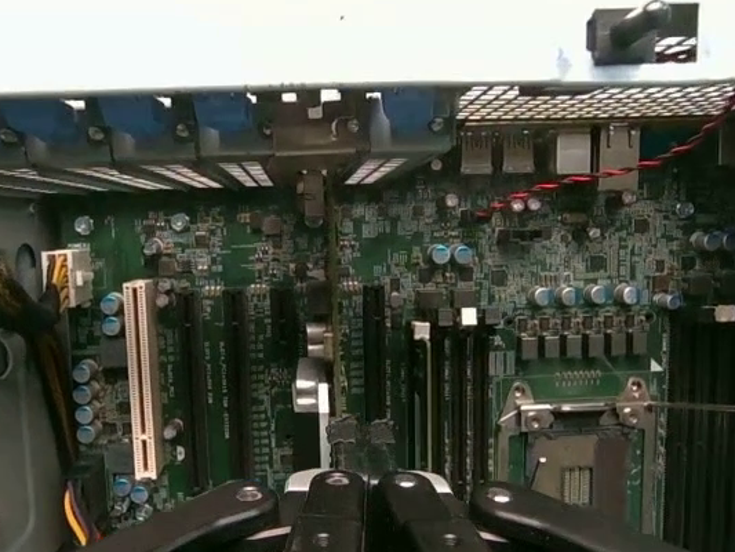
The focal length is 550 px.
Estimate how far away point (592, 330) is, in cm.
24.9
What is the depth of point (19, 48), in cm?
8.7
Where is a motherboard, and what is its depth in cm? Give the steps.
Pixel: (401, 324)
Edge pixels: (69, 328), (669, 335)
Apparent size = √((669 - 69)² + (335 - 328)²) = 600 px
Real size ≈ 27.5 cm
Distance = focal length × real size / apparent size = 550 × 27.5 / 600 = 25.2 cm
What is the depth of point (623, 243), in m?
0.248
